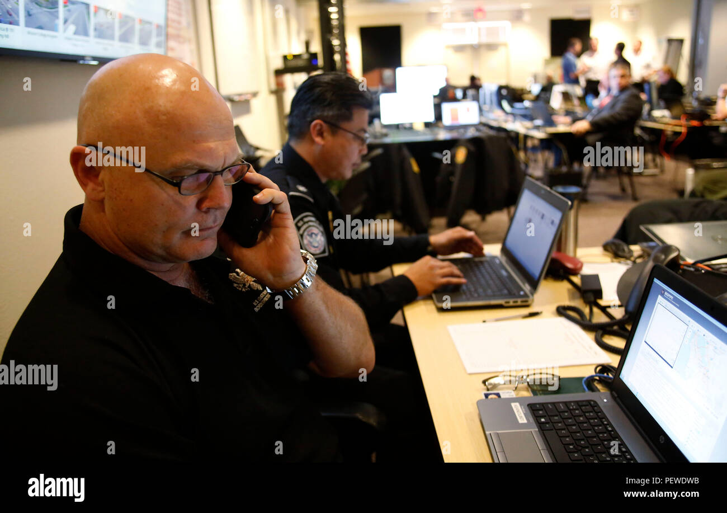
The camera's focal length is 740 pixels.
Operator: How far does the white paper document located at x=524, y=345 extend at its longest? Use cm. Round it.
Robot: 23
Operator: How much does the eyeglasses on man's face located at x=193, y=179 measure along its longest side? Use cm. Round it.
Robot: 18
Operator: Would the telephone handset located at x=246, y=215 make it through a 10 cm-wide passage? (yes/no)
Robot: yes
